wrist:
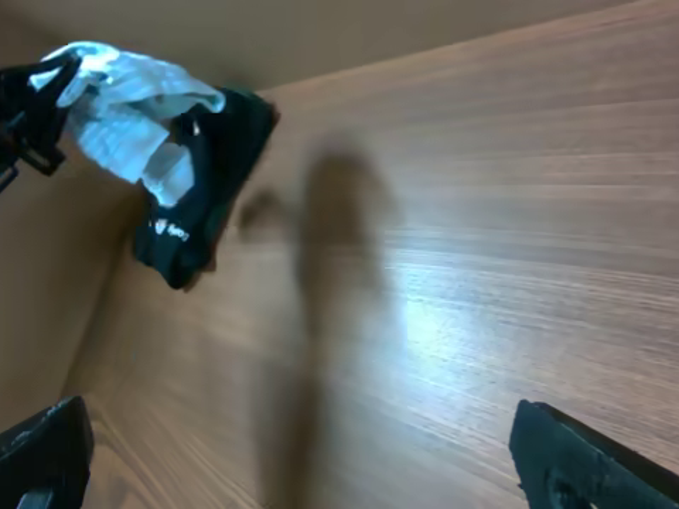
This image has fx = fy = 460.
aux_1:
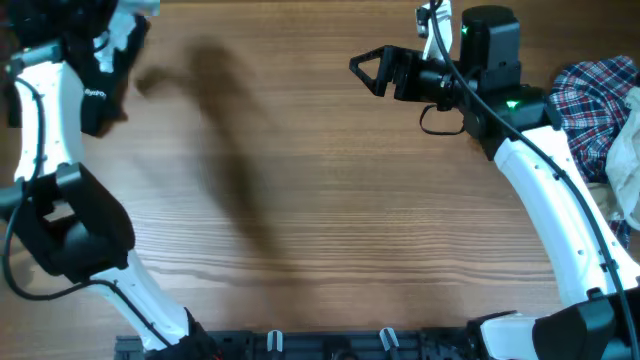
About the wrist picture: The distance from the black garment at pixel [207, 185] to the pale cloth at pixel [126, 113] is 21.7 cm.
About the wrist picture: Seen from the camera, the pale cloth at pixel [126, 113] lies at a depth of 42.9 cm.
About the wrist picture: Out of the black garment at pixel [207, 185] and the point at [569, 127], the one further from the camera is the black garment at pixel [207, 185].
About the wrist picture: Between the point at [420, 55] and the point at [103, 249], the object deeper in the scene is the point at [103, 249].
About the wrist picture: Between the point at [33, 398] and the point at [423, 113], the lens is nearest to the point at [423, 113].
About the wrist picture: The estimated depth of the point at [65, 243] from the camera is 80.5 cm.
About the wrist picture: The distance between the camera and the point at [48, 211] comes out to 78.1 cm.
